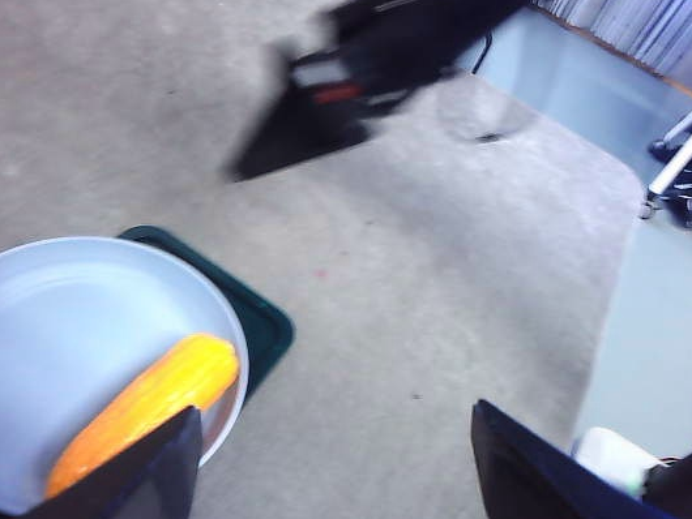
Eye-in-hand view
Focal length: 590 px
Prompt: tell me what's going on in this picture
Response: a speckled grey tabletop is seen from above, with a pale dish on the left holding a long yellow-orange item. a blurry black robot-like arm or gripper reaches in from the top, and dark gripper fingers poke in along the bottom. past the table's edge there's a pale floor with bits of equipment on it.

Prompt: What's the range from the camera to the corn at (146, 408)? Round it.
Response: 36 centimetres

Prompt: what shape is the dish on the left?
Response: it's round, with a thin raised rim.

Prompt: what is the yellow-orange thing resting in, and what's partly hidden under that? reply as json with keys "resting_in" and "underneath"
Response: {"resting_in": "pale round dish", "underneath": "dark green tray"}

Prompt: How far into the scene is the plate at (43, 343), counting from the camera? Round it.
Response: 41 centimetres

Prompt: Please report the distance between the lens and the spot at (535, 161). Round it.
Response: 77 centimetres

